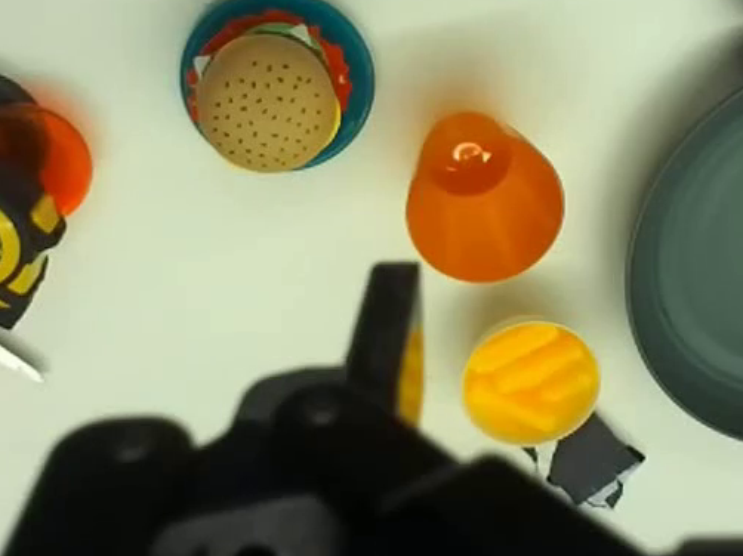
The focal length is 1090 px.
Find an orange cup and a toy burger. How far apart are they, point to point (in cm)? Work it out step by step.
Orange cup: at (487, 198), depth ≈ 57.5 cm
Toy burger: at (271, 98), depth ≈ 51.5 cm
Difference across the image ≈ 11.4 cm
Depth difference = 57.5 − 51.5 = 6.0 cm
Distance = √(difference across the image² + depth difference²) = √(11.4² + 6.0²) = 12.9 cm
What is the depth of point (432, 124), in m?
0.593
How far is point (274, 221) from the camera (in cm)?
60.1
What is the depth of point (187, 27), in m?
0.557
